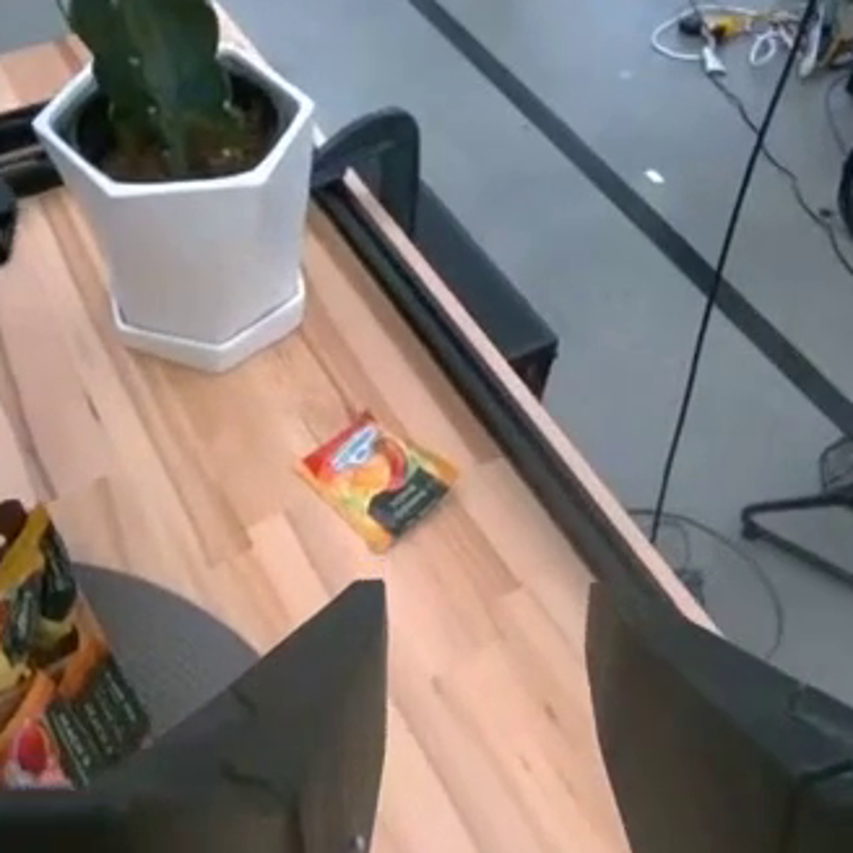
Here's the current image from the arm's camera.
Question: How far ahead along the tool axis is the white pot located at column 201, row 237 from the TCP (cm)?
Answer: It's 36.0 cm.

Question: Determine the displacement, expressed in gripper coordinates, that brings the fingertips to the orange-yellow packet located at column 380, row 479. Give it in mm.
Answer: Measured from the fingertips in the gripper frame, the orange-yellow packet located at column 380, row 479 lies 32 mm to the left, 118 mm down and 357 mm forward.

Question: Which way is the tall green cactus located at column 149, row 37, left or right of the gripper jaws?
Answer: Left, I think.

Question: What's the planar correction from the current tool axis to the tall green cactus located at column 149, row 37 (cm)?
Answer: The sideways and vertical offset from the gripper's axis to the tall green cactus located at column 149, row 37 is 13.5 cm to the left and 10.8 cm up.

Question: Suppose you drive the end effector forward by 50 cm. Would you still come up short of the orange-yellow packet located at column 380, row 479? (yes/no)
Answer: No.

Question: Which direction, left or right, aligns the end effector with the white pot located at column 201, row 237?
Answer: Confirmed: left.

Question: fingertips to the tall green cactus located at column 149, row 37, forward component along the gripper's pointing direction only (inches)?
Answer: 13.2 in forward.

